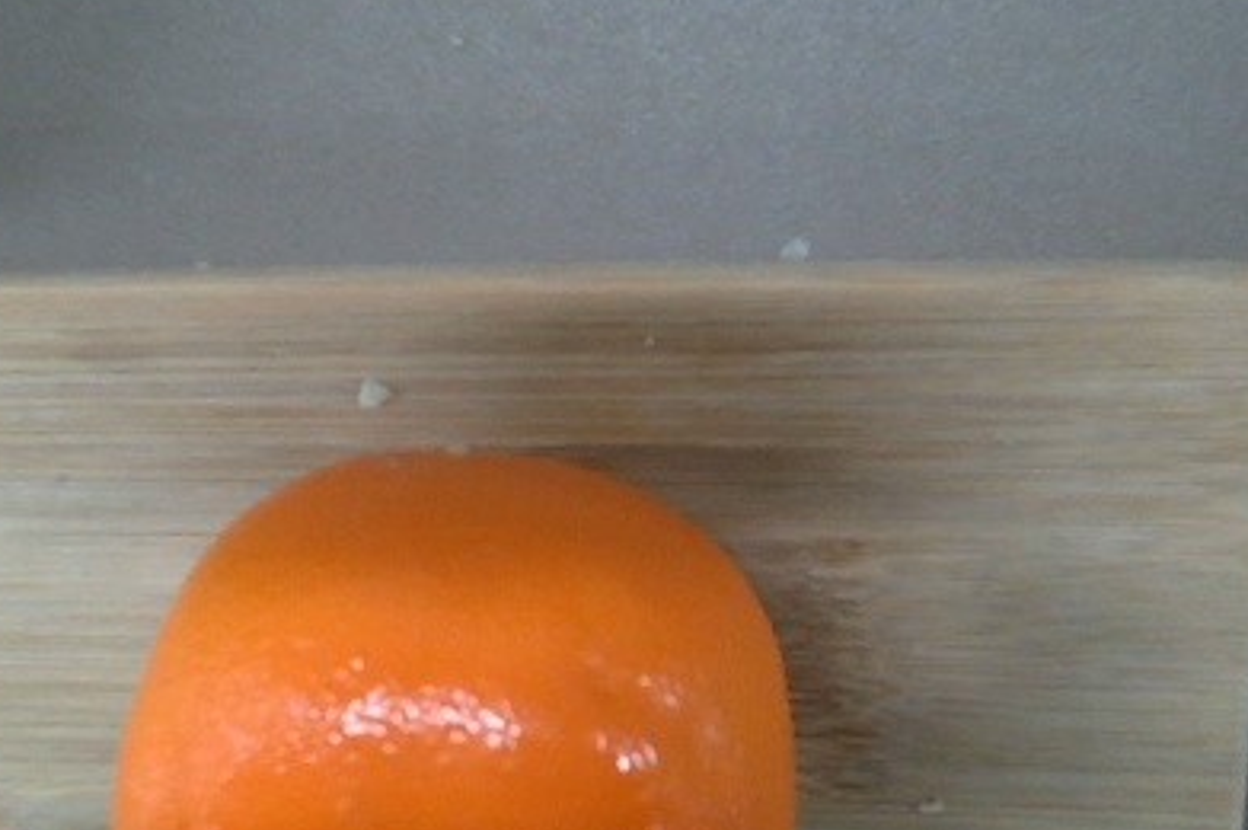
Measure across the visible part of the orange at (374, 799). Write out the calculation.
Physical span ~ 6.7 cm
Endpoints: (116, 799), (793, 799)
Span in pixels = 793 - 116 = 677 px
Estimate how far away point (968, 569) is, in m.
0.161
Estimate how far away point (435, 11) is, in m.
0.167
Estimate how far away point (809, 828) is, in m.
0.170
